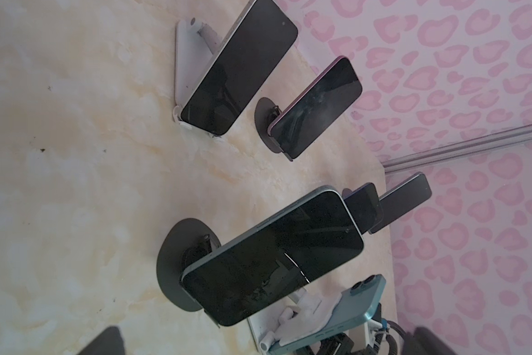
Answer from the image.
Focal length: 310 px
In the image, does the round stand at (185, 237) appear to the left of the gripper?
yes
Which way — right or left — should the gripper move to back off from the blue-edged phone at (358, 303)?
left
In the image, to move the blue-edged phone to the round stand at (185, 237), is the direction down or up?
up
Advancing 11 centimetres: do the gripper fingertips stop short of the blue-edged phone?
yes
